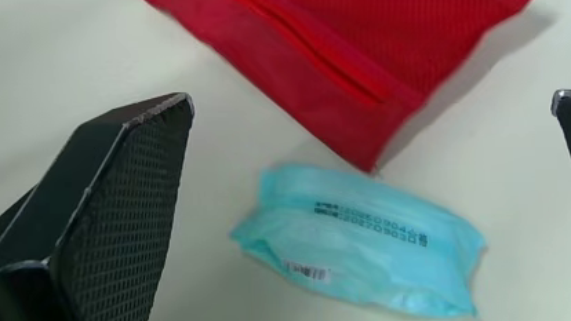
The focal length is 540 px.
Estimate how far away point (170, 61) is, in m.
0.328
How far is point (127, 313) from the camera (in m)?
0.070
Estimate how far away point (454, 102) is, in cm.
30.4
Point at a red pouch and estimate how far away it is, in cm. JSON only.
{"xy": [346, 11], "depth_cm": 33.6}
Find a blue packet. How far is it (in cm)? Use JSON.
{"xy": [346, 236], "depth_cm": 23.3}
